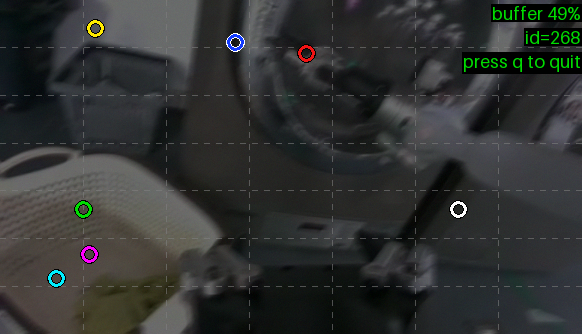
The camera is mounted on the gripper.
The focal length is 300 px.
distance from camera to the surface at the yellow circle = 99.6 cm.
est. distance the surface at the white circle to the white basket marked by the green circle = 95.0 cm.
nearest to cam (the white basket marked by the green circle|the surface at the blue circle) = The surface at the blue circle.
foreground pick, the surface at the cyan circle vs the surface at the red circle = The surface at the red circle.
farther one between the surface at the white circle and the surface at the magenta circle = The surface at the white circle.
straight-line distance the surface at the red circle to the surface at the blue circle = 15.9 cm.
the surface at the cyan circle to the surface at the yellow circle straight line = 82.6 cm.
